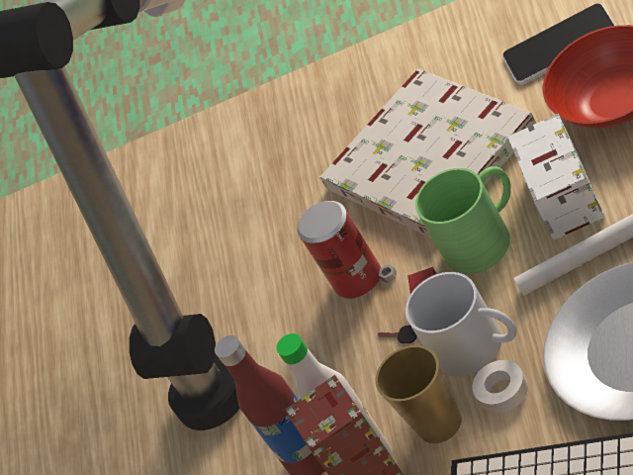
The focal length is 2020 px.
> What's the grasp width for the cup at x=419, y=393?
A. 15 cm
B. 2 cm
C. 3 cm
D. 7 cm
D
> Planning a pinch grasp on the roll of tape at x=503, y=397: how wide is it (centimetres)?
6 cm.
> distance from camera to the roll of tape at x=503, y=397?
A. 114 cm
B. 231 cm
C. 27 cm
D. 56 cm
B
> Length of the cup at x=419, y=393?
A. 12 cm
B. 8 cm
A
